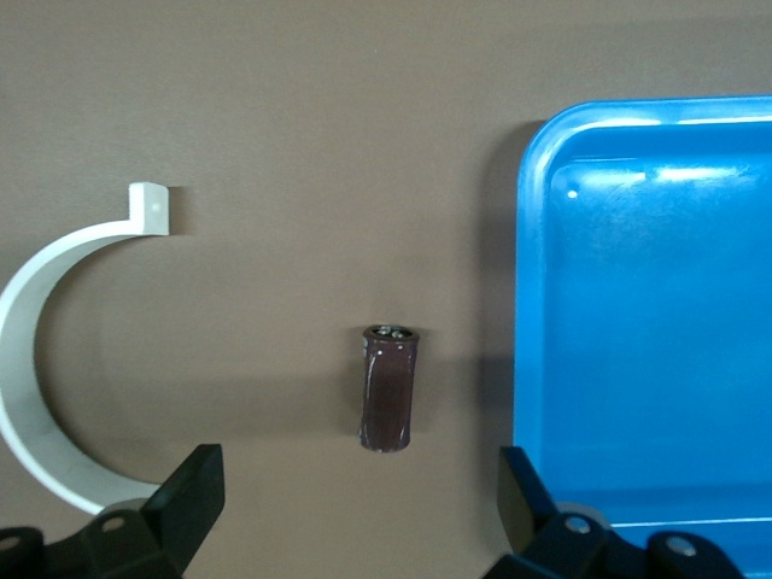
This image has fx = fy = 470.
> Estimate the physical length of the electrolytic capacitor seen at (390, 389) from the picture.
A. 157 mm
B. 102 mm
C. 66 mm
C
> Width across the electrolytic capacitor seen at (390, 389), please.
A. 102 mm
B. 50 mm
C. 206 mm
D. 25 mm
D
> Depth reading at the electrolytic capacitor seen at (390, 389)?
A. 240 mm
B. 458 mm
A
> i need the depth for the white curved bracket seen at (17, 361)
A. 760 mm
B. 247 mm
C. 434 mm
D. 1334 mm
B
